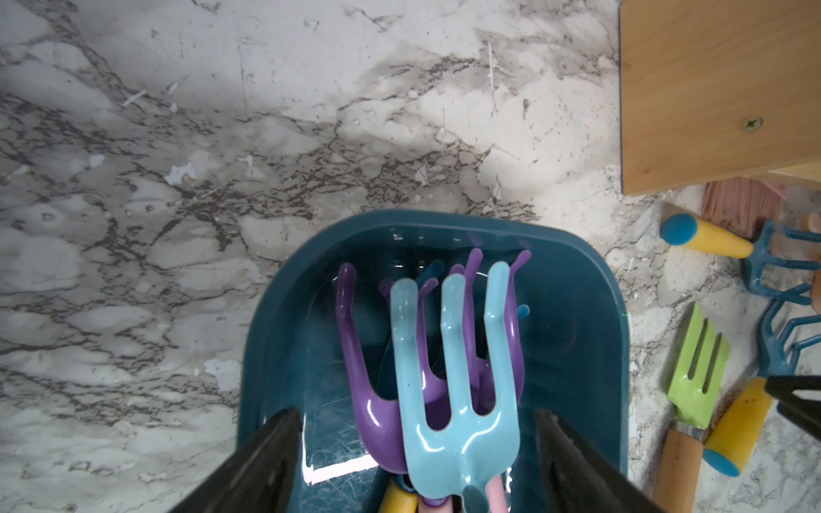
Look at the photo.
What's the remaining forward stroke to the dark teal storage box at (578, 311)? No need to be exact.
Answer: Roughly 6 centimetres
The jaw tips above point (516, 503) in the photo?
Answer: Yes
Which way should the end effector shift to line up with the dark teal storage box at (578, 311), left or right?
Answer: Right
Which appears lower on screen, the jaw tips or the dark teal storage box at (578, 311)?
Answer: The jaw tips
